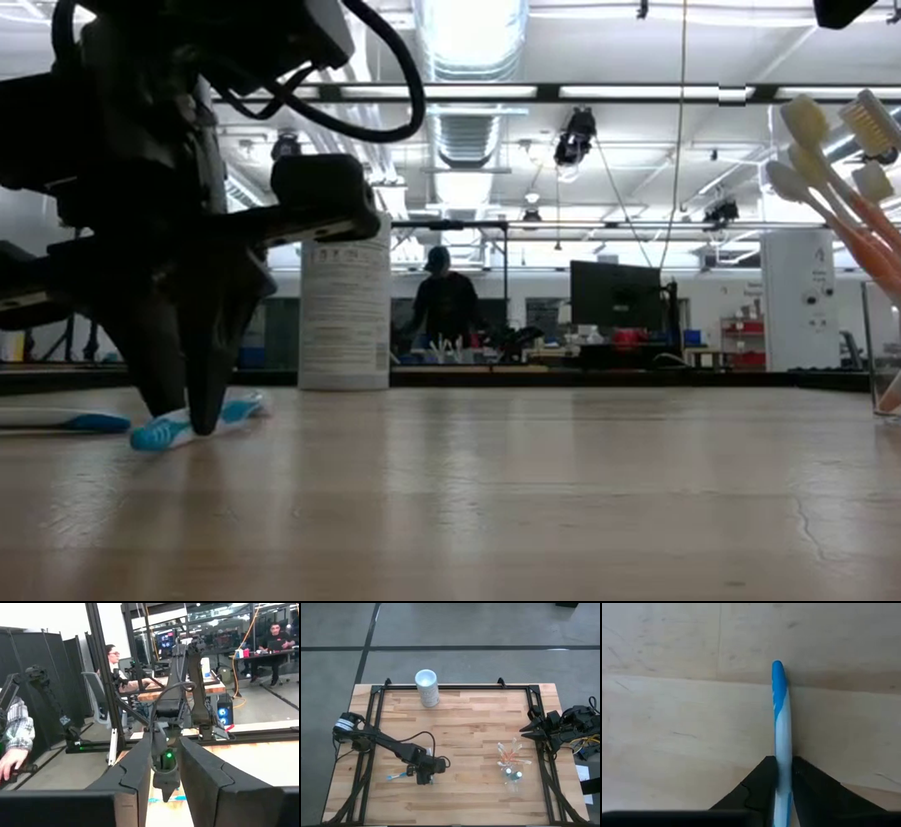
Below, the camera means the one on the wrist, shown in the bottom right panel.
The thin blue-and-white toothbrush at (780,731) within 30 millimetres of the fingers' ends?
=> Yep.
